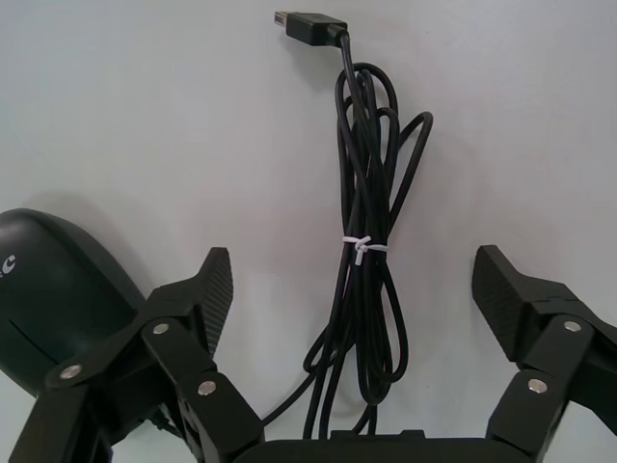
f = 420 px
At which pixel can you see the black mouse, and how far away, in inches?
(29, 289), 7.1 in
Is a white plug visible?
no
How much distance lies between the spot at pixel (278, 405) and the USB plug at (308, 28), point to point?
~6.0 in
Find the distance between the spot at pixel (174, 250) and the camera.
~7.5 in
